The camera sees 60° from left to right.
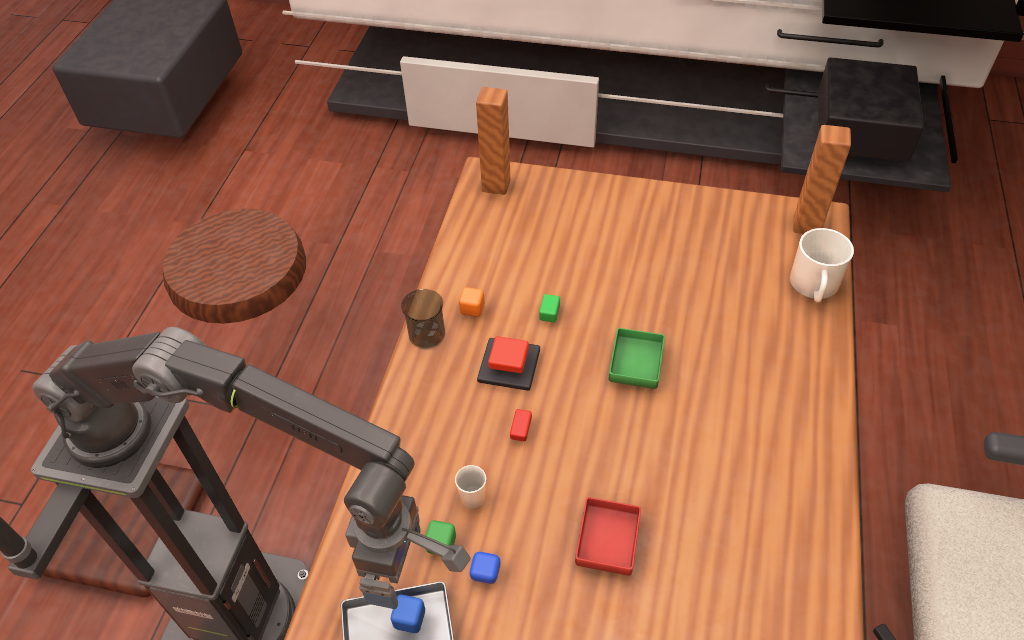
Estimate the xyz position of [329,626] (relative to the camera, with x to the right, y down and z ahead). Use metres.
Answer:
(-0.276, 0.464, 1.336)

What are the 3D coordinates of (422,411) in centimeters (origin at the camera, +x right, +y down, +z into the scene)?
(-16.0, 16.4, 158.0)

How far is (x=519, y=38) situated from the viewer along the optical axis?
297.1 centimetres

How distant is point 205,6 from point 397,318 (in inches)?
57.55

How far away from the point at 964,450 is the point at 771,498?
127.9 centimetres

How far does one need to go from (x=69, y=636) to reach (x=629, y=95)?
2.541 m

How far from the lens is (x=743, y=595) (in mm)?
1351

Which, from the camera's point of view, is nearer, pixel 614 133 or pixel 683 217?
pixel 683 217

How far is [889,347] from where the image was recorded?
2665 millimetres

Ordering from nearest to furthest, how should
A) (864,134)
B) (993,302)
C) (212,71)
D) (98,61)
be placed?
(864,134)
(993,302)
(98,61)
(212,71)

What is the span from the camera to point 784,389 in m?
1.591

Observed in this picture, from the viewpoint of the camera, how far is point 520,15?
9.527ft

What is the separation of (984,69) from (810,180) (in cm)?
138.8

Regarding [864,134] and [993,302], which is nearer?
[864,134]

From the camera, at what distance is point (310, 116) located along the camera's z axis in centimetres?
345.2

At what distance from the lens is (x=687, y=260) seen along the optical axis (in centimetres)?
179.9

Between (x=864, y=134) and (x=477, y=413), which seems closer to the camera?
(x=477, y=413)

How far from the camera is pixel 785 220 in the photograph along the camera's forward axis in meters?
1.865

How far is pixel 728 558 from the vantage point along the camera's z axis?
138.9 cm

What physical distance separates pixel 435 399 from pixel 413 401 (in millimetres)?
40

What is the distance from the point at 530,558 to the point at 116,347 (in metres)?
0.690

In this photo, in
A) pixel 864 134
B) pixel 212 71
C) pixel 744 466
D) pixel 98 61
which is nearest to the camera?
pixel 744 466

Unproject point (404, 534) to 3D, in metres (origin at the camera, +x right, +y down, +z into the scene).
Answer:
(-0.131, 0.261, 1.075)
